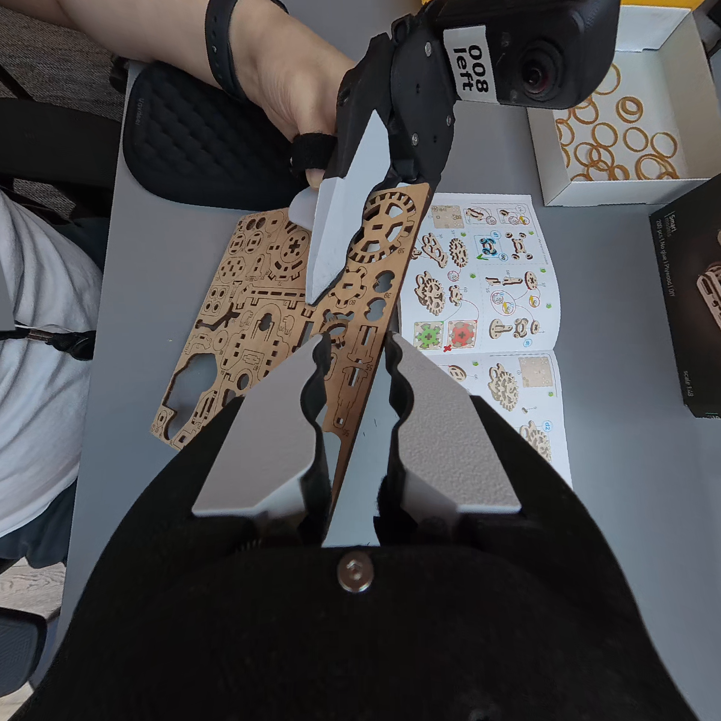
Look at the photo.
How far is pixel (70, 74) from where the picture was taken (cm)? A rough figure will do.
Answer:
101 centimetres
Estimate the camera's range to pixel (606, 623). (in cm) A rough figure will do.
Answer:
5 centimetres
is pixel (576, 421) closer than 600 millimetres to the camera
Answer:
yes
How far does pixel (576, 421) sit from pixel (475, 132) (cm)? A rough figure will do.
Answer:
29 centimetres
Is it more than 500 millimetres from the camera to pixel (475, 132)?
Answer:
no
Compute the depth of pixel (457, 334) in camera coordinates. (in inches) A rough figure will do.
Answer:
10 inches
